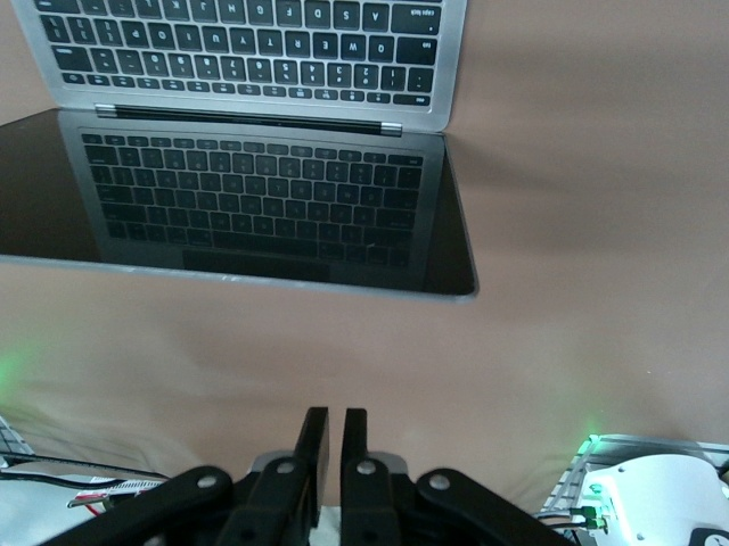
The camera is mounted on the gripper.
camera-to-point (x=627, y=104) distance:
31.2 centimeters
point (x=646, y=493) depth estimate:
53.8 centimeters
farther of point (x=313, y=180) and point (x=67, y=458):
Point (x=67, y=458)
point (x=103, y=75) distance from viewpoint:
32.0 centimeters
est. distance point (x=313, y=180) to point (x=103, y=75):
19.5 centimeters
